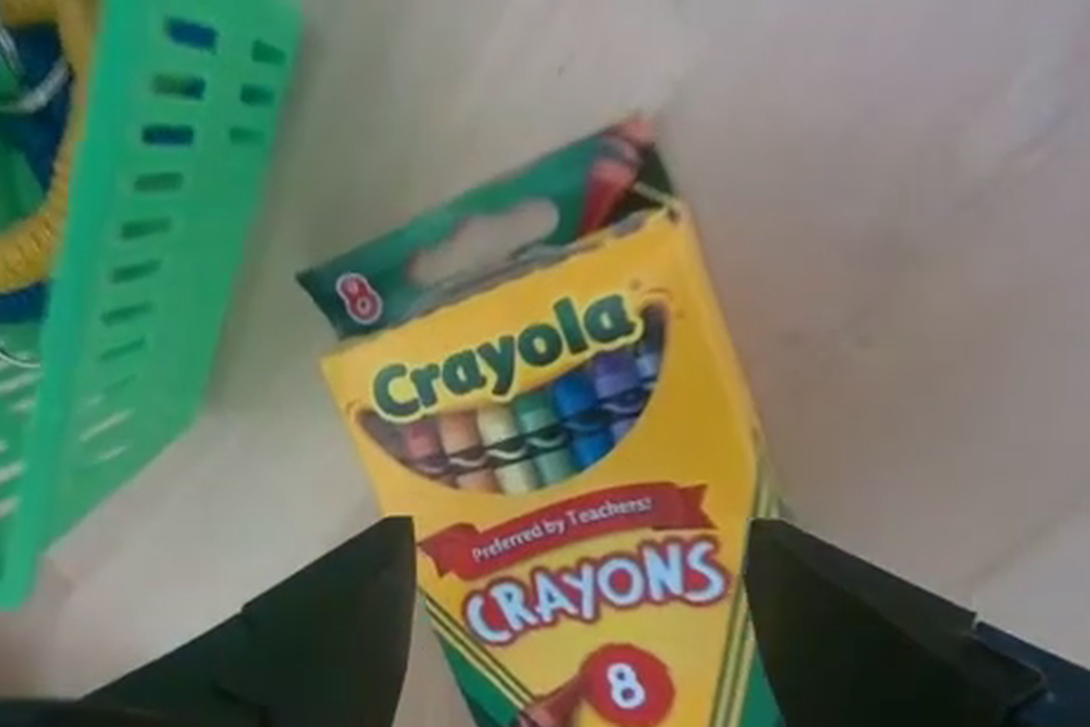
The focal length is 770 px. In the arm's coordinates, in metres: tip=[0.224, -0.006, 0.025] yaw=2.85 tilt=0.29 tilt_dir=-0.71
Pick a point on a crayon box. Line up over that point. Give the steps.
Crayon box: pixel (535, 375)
Going straight down, the gripper lands at: (606, 495)
Gap right in the picture ≈ -0.014 m
Gap up in the picture ≈ 0.021 m
Picture right, in the arm's axes = (cos(yaw), sin(yaw)) = (cos(2.85), sin(2.85)) = (-0.958, 0.287)
Picture up, in the arm's axes = (-sin(yaw), cos(yaw)) = (-0.287, -0.958)
Move = gap right * picture right + gap up * picture up = -0.014 * (-0.958, 0.287) + 0.021 * (-0.287, -0.958) = (0.007, -0.024) m
Goal = tip + move = (0.224, -0.006) + (0.007, -0.024) = (0.231, -0.030) m
Length of the move = sqrt(0.007^2 + (-0.024)^2) = 0.025 m
Lined up already (within 0.02 m)? 0.025 >= 0.02, so no
